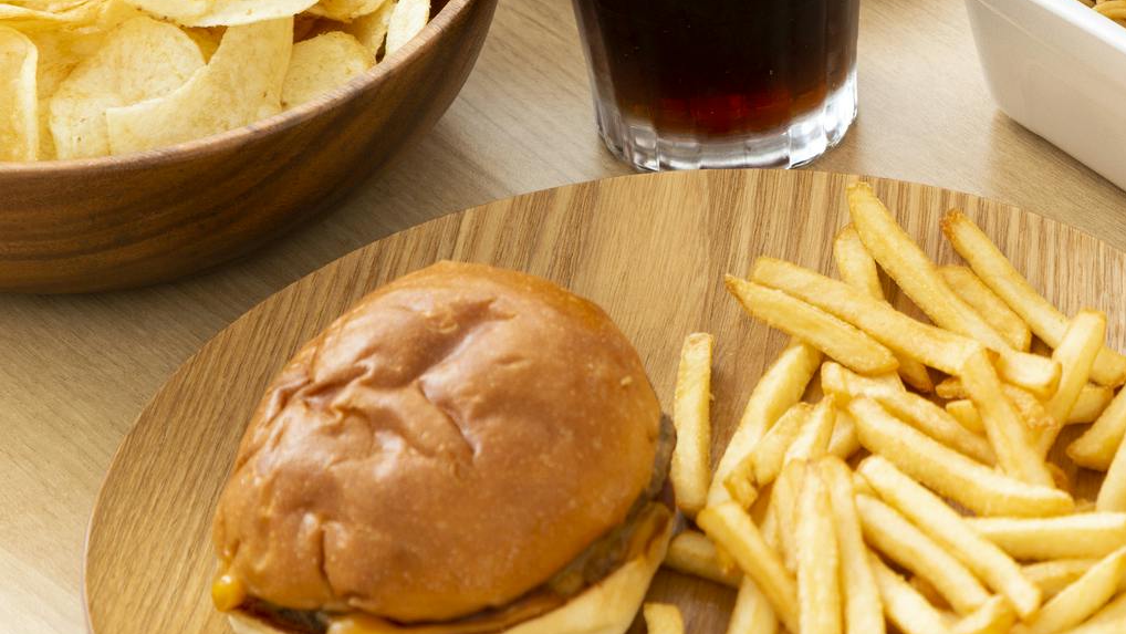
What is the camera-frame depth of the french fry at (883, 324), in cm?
122.6
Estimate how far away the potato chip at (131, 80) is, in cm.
123.3
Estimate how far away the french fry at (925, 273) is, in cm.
124.5
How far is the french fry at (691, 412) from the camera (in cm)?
121.2
